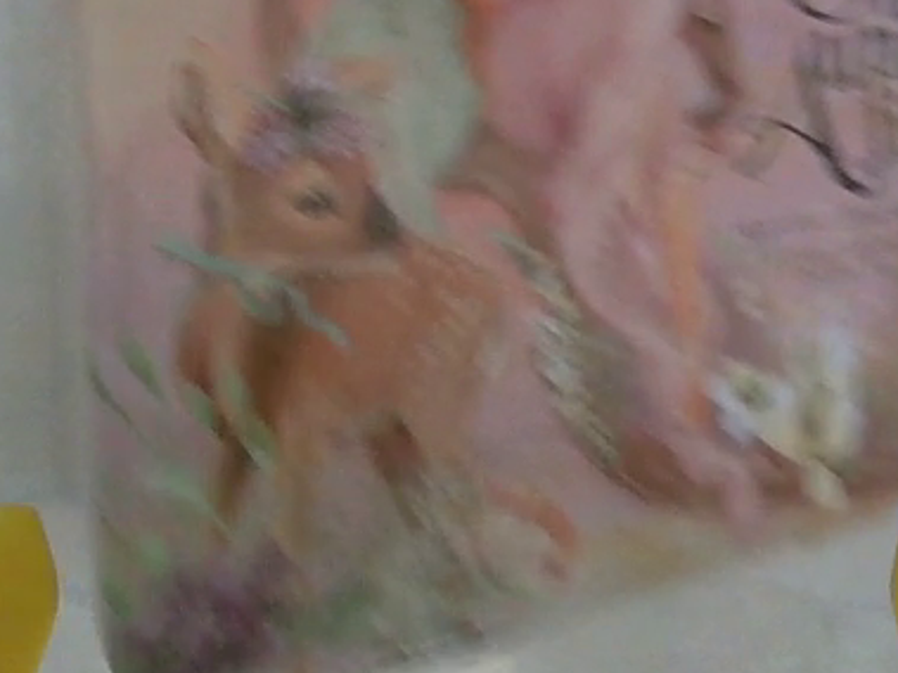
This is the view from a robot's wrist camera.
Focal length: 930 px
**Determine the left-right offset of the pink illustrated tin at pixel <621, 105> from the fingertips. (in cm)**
2.5 centimeters to the right

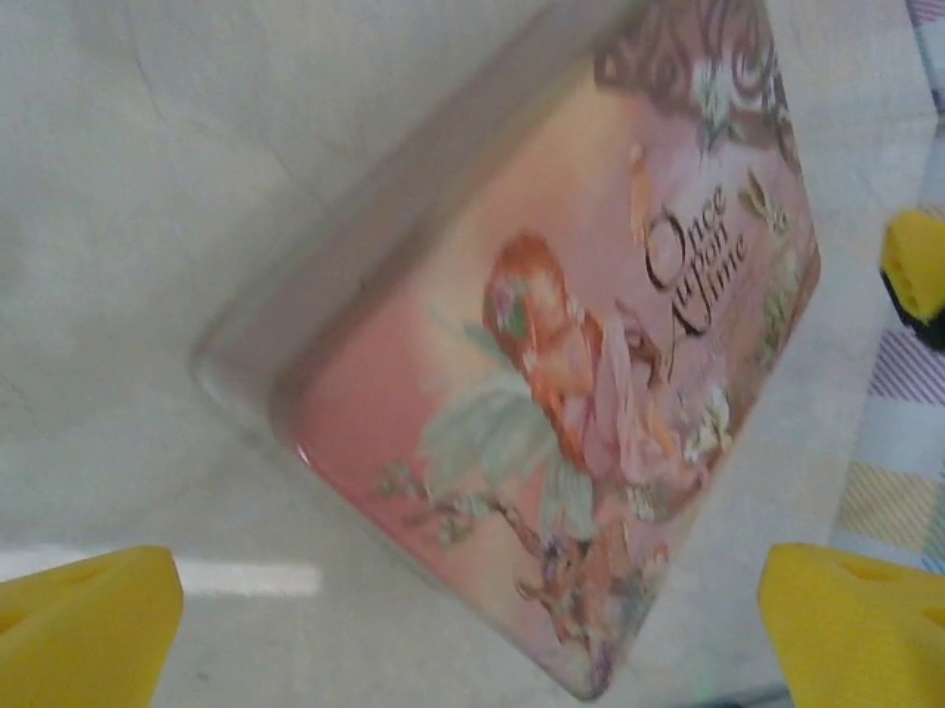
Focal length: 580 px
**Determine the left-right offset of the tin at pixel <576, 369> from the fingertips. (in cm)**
3.4 centimeters to the right

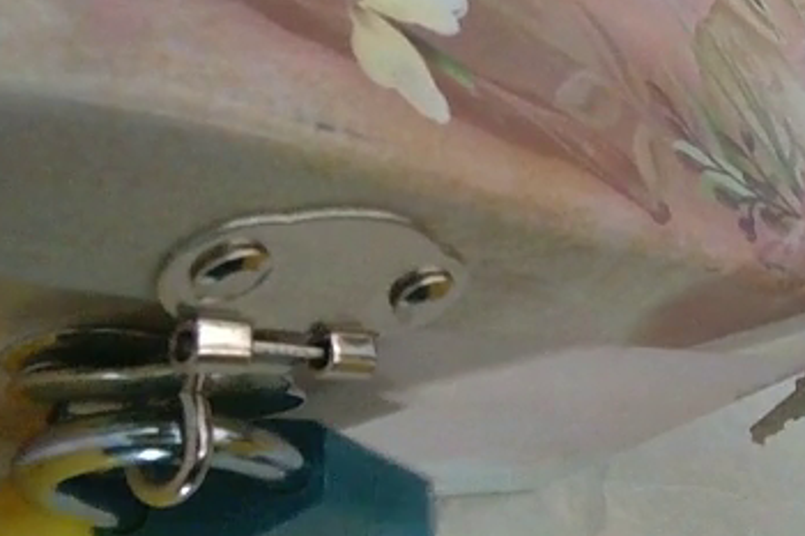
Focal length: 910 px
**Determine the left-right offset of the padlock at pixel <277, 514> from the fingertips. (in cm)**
2.0 centimeters to the left

